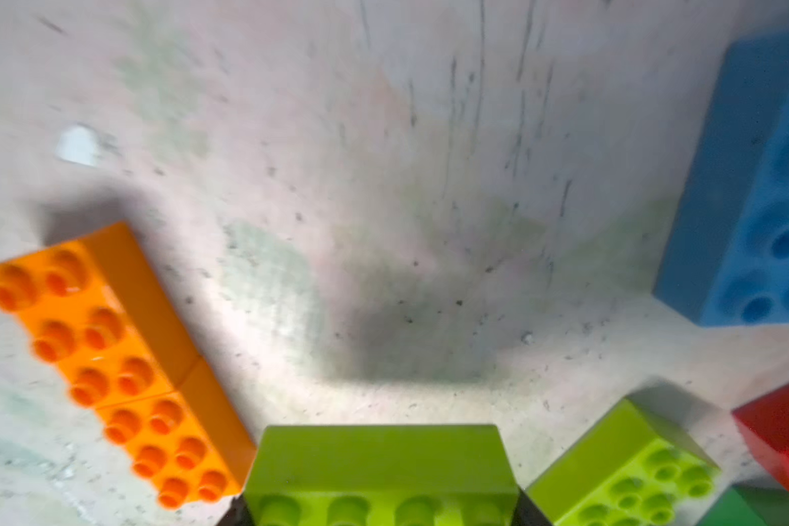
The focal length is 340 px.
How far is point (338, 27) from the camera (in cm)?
8.1
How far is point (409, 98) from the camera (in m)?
0.086
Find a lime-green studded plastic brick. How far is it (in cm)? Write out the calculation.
Location: (359, 496)
Edge pixels: (247, 502), (515, 502)
Apparent size = 515 - 247 = 268 px
True size ≈ 6.2 cm
Depth = focal length × true size / apparent size = 340 × 6.2 / 268 = 7.9 cm
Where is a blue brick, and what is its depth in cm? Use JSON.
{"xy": [759, 246], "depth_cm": 7.9}
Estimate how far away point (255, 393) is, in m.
0.129
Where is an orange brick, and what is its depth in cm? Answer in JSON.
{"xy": [83, 294], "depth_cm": 9.1}
